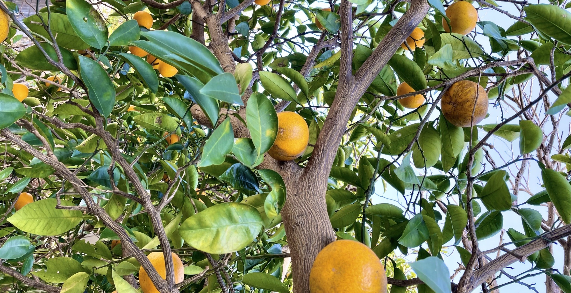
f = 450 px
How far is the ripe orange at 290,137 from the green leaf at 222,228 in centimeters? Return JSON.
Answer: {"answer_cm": 17.1}
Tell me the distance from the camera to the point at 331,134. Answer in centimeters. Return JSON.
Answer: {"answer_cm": 64.8}
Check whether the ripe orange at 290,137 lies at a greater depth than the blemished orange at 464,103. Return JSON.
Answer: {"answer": false}
